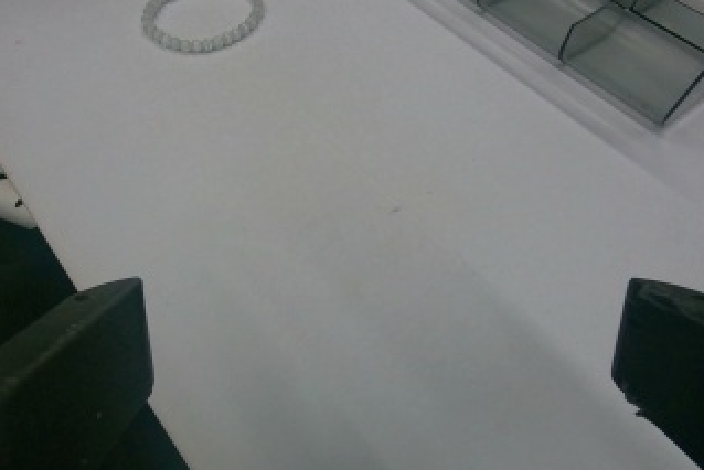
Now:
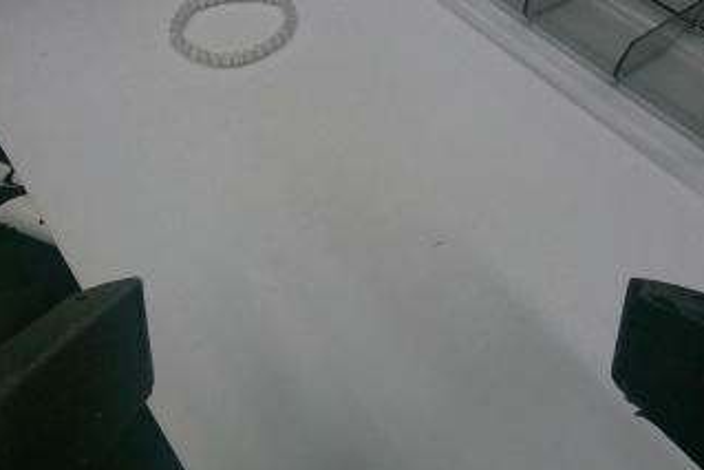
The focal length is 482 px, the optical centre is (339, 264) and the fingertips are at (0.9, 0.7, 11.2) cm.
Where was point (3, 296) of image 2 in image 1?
out of view
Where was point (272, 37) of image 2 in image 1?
[240, 25]
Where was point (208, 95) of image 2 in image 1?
[179, 80]
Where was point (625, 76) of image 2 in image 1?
[570, 58]
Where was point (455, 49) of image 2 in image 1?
[413, 36]
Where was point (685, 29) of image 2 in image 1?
[624, 16]
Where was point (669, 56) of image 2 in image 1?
[611, 41]
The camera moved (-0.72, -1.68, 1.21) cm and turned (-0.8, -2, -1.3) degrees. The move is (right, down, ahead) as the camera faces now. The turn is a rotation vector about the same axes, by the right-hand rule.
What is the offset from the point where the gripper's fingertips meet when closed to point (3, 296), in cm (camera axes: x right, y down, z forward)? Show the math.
Same point in image 1: out of view, so can't triangulate
Estimated depth ≈ 21.5 cm
Right of the camera ≈ -15.2 cm
Down from the camera ≈ 1.5 cm
Offset = (right, down, depth) − fingertips = (-15.2, 1.5, 21.5) − (0.9, 0.7, 11.2) = (-16.1, 0.8, 10.3) cm
Between the fingers? no
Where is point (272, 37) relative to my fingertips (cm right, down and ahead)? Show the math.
Same point in image 1: (240, 25)
Lens distortion: small
Without the rotation = (240, 25) rotated by (0.8, 2, 1.3) degrees = (262, 16)
Parallax in y = 16 − 37 = -21 px
Pixels from centre = 16 − 264 = -248 px
Depth = (focal length × move down − pixels from centre × move ahead) / parallax = (482 × (-1.68) − (-248) × 1.21) / (-21) = (-809.76 − (-300.08)) / (-21) = -509.68 / (-21) = 24.3 cm
Right of the camera = (x − centre x) × depth / focal length = (272 − 339) × 24.3 / 482 = -3.4 cm
Down from the camera = (y − centre y) × depth / focal length = (37 − 264) × 24.3 / 482 = -11.4 cm
Offset = (right, down, depth) − fingertips = (-3.4, -11.4, 24.3) − (0.9, 0.7, 11.2) = (-4.3, -12.1, 13.1) cm
Between the fingers? no
